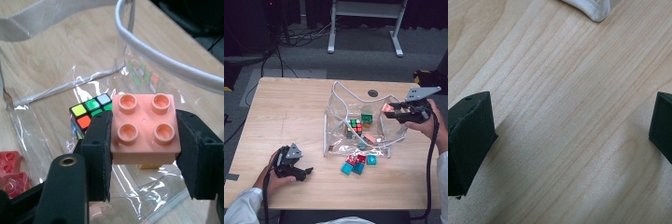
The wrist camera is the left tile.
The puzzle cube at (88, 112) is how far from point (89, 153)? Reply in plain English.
The straight-line distance between point (89, 153) and the puzzle cube at (88, 112) is 18.5 cm.

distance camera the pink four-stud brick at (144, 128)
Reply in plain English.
The z-distance from the camera to the pink four-stud brick at (144, 128) is 9.5 cm.

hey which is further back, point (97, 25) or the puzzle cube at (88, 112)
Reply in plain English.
Between point (97, 25) and the puzzle cube at (88, 112), the object deeper in the scene is point (97, 25).

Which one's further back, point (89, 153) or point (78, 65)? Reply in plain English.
Of point (89, 153) and point (78, 65), the one farther from the camera is point (78, 65).

